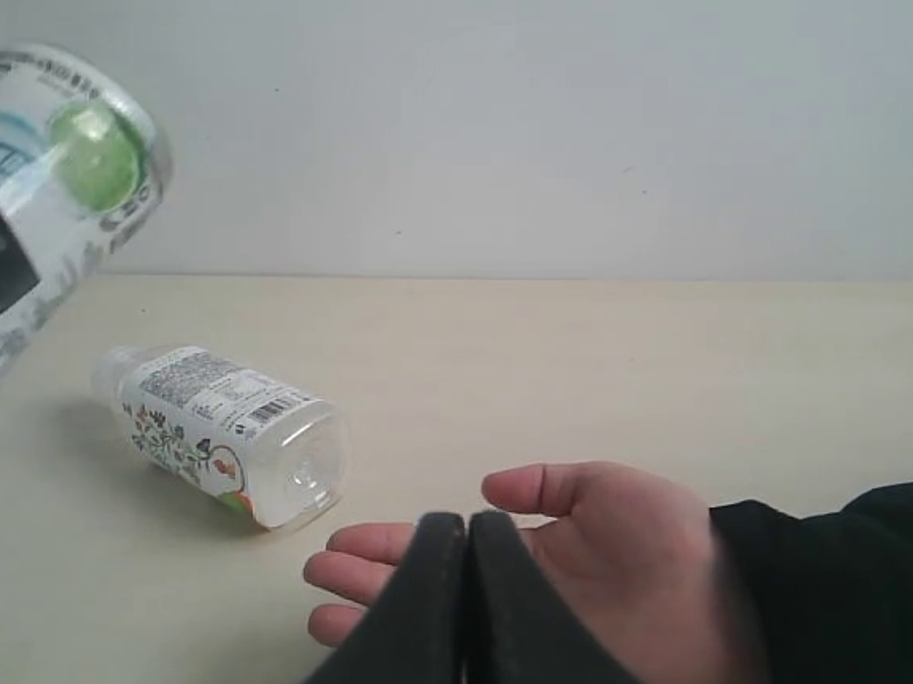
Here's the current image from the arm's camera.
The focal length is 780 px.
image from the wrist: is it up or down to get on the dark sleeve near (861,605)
Down, in the camera frame.
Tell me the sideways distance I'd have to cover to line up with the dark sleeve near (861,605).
It comes to 10.8 cm right.
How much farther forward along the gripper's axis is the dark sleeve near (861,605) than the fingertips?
The dark sleeve near (861,605): 7.5 cm.
